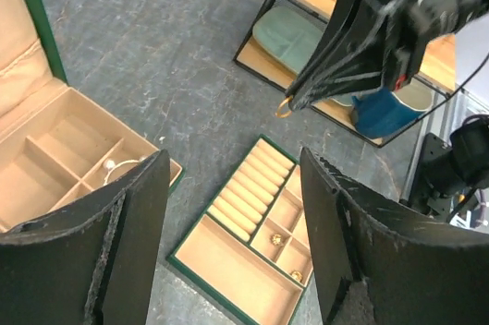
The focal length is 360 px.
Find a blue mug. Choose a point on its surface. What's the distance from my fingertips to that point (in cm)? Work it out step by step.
Where the fingertips would meet: at (234, 157), depth: about 14.9 cm
Blue mug: at (384, 111), depth: about 54.3 cm
Forward = object depth - fingertip depth = 54.3 - 14.9 = 39.4 cm
Right of the fingertips: about 22.1 cm
Down from the fingertips: about -2.0 cm
Total distance = sqrt(forward^2 + right^2 + down^2) = sqrt(39.4^2 + 22.1^2 + (-2.0)^2) = 45.2 cm
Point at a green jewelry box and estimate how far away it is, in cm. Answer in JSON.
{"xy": [246, 253], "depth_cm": 43.8}
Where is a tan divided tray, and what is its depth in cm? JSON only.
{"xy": [46, 165], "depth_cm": 41.4}
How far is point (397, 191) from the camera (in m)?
0.592
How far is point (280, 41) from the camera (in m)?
0.629
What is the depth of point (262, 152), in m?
0.517
